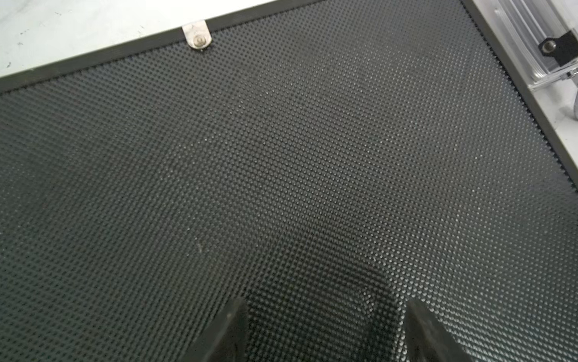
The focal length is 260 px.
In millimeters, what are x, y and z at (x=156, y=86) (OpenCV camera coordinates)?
(-62, -42, 125)

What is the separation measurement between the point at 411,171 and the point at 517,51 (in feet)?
0.39

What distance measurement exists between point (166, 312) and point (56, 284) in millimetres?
42

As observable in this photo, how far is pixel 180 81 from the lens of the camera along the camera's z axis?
0.13 meters

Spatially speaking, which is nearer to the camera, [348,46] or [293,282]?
[293,282]

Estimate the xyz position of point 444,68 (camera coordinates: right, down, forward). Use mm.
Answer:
(89, -60, 135)

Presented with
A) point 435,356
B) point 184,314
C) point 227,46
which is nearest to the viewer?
point 435,356

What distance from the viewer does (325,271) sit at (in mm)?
113

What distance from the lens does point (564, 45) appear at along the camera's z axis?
12.7 centimetres

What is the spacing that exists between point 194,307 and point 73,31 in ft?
0.53

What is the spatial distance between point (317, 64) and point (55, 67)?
121 millimetres

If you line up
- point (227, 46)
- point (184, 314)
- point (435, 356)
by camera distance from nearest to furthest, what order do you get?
point (435, 356)
point (184, 314)
point (227, 46)

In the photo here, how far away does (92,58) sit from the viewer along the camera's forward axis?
0.13m

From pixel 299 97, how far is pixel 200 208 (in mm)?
67

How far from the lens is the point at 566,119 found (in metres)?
0.15

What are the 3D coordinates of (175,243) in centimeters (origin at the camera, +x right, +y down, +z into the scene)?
(-4.6, 2.4, 11.3)

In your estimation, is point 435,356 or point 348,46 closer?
point 435,356

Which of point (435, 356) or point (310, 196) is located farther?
point (310, 196)

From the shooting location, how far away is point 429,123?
0.416ft

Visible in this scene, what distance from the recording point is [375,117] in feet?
0.41

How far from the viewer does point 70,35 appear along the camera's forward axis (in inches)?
6.12

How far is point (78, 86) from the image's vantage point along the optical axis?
12.4 cm

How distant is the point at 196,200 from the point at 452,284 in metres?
0.12
